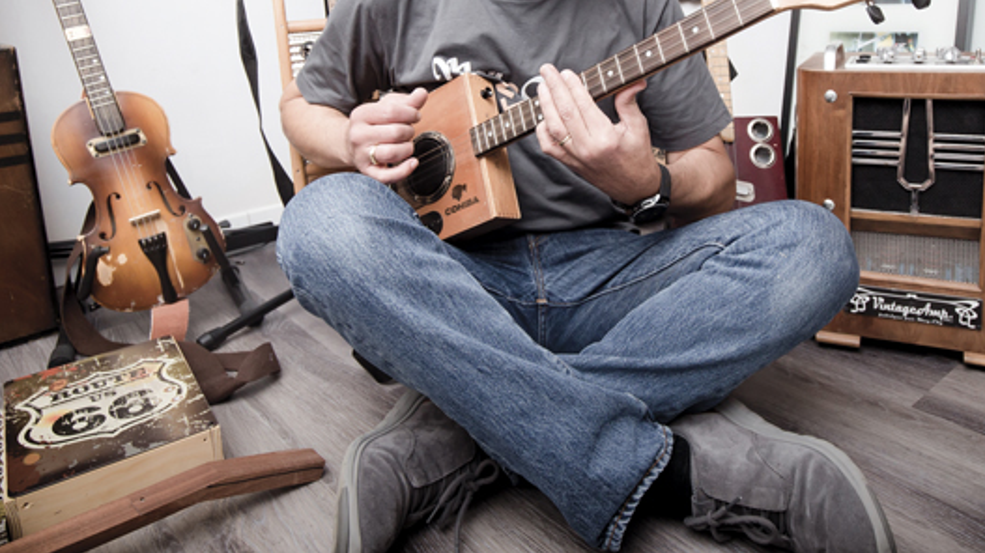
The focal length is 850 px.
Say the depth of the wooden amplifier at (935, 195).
About 116.7 centimetres from the camera.

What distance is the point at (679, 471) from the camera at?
Depth: 83.4 centimetres.

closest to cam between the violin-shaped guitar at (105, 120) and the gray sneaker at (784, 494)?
The gray sneaker, I think.

